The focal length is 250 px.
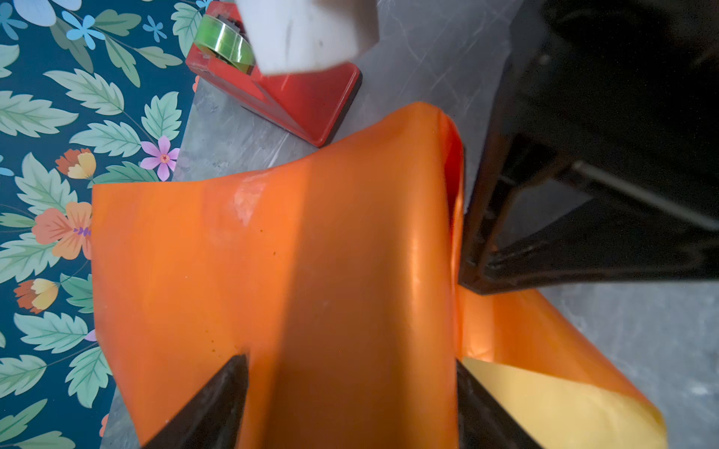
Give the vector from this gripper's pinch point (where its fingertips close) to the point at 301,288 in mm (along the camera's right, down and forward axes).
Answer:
(-17, -28, 6)

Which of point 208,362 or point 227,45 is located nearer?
point 208,362

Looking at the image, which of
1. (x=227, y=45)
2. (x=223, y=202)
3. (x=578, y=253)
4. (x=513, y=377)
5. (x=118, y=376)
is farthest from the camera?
(x=227, y=45)

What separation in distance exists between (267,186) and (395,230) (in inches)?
2.59

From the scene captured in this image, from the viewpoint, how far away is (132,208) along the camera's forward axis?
0.564 ft

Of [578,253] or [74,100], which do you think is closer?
[578,253]

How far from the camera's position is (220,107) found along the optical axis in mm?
332

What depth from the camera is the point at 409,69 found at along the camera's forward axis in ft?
0.57

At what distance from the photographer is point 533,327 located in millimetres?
102

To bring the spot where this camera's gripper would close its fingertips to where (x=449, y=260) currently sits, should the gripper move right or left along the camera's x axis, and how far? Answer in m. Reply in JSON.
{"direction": "right", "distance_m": 0.035}

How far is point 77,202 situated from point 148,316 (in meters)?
0.32

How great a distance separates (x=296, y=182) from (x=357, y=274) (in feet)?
0.16

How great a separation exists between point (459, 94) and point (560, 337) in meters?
0.13

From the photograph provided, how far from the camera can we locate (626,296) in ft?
0.31

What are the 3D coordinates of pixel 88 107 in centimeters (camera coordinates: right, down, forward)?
(-34.2, -15.1, 33.4)

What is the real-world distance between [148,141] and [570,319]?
0.51 m

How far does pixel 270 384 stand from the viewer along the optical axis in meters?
0.10

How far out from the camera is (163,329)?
0.441 ft

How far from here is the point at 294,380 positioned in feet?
0.31

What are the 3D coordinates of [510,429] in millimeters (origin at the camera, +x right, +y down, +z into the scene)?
(43, 49, 65)

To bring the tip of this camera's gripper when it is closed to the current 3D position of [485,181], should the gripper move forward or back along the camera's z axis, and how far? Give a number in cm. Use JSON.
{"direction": "back", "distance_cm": 2.5}

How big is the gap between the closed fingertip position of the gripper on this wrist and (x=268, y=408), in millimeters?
31

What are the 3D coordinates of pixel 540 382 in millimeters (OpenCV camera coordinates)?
(76, 56, 97)

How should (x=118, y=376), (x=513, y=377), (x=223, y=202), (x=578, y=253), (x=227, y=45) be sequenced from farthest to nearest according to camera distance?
(x=227, y=45) → (x=118, y=376) → (x=223, y=202) → (x=513, y=377) → (x=578, y=253)

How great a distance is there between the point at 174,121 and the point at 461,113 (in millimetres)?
443

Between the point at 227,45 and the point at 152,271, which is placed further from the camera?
the point at 227,45

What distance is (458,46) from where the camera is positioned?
6.18 inches
